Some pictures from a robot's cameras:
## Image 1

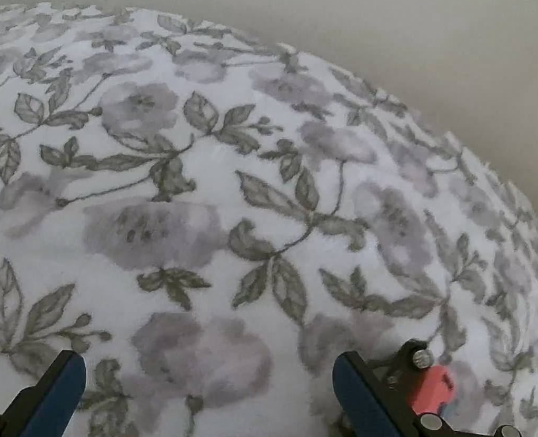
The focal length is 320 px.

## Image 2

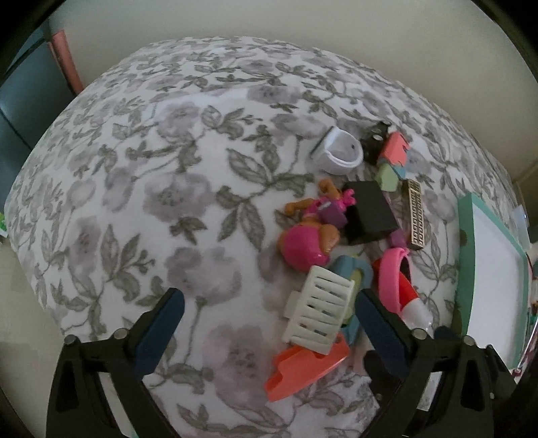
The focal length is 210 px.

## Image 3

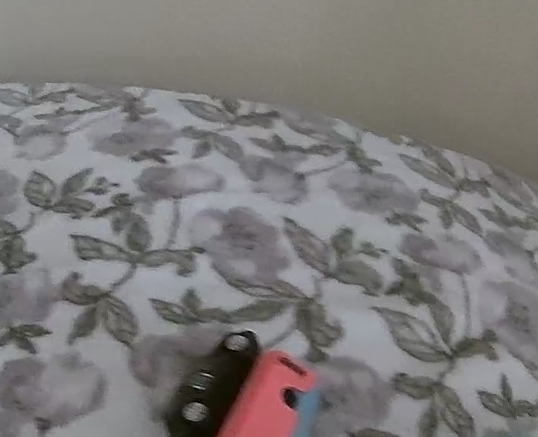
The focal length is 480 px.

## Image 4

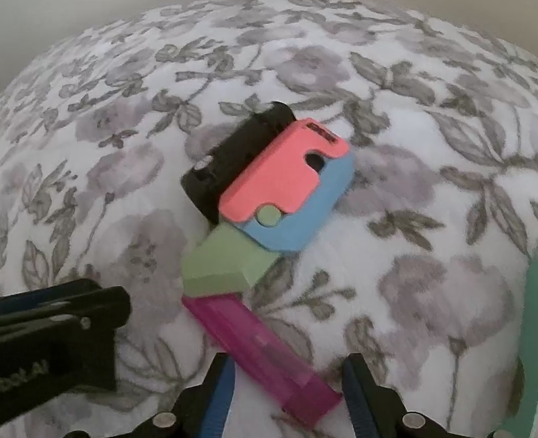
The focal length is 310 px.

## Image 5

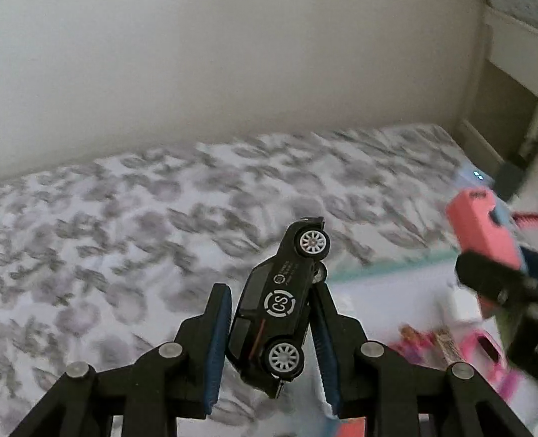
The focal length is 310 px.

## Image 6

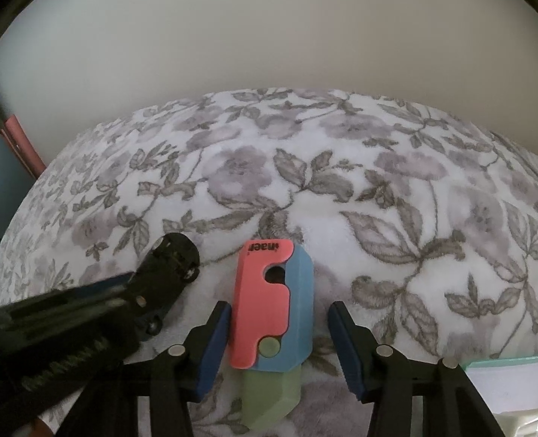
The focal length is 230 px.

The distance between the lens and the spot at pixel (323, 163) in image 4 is 15.2cm.
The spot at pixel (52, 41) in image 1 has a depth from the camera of 27.3cm.
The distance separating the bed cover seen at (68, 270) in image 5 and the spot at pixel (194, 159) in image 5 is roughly 27.9cm.
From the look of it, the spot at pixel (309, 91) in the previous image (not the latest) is 53.6cm from the camera.
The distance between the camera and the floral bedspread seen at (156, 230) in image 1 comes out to 16.5cm.
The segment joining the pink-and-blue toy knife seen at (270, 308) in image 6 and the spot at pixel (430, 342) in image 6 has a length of 9.5cm.
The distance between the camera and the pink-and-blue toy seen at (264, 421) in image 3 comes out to 21.8cm.
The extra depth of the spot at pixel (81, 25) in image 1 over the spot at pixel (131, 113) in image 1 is 7.8cm.
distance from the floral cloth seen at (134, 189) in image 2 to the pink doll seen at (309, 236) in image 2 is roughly 18.6cm
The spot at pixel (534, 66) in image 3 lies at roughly 43.5cm from the camera.
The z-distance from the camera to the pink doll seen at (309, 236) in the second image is 14.1cm.
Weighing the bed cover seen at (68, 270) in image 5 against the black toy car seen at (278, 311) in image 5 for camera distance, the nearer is the black toy car.
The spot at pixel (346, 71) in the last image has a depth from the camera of 28.8cm.
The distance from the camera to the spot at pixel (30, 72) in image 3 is 50.4cm.
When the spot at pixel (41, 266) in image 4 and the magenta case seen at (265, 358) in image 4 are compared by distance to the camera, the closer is the magenta case seen at (265, 358) in image 4.
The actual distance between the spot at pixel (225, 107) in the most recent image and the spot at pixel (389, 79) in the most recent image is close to 24.7cm.
